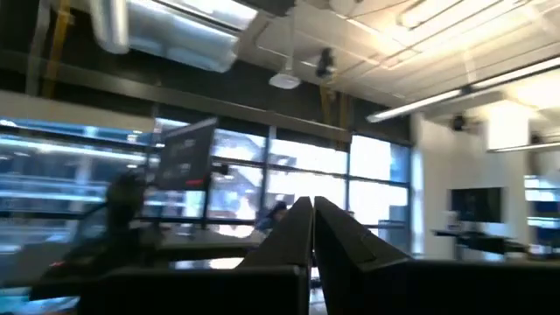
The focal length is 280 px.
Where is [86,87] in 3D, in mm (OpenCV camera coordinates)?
(-2185, -778, 3063)

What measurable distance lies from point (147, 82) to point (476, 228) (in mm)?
3993

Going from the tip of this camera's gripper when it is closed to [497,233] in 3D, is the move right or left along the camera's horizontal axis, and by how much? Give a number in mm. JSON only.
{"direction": "right", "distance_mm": 2142}

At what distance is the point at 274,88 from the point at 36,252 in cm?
336.0

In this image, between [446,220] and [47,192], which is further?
[446,220]

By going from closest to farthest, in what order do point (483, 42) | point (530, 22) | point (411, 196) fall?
point (530, 22)
point (483, 42)
point (411, 196)

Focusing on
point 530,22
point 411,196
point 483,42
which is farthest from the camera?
point 411,196

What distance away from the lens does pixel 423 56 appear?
3.404 metres

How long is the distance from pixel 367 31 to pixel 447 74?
1.369 metres

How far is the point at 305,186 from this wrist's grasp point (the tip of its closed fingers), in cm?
403.5

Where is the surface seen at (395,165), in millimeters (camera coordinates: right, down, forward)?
(1890, 130, 4873)

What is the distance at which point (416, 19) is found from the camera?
289.1 cm

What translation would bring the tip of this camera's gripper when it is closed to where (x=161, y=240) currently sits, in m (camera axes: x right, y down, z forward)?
(-0.499, 0.302, 0.995)

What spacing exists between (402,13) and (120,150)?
337.5 centimetres

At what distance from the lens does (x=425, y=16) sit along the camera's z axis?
282.7 cm

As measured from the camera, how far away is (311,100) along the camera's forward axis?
167.67 inches

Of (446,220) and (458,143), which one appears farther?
(458,143)

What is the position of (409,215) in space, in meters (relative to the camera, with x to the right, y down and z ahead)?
(2.106, 0.977, 4.805)

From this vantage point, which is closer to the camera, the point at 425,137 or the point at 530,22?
the point at 530,22

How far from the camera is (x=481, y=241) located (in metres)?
2.866

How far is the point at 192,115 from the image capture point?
140.34 inches

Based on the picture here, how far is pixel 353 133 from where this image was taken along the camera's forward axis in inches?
179.83

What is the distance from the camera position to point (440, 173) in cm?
494.4

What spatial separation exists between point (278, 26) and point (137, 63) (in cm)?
167.7

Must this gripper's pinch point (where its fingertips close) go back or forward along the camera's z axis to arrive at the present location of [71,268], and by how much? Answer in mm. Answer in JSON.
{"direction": "forward", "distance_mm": 731}

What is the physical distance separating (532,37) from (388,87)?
166.2 centimetres

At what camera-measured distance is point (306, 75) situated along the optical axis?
13.459ft
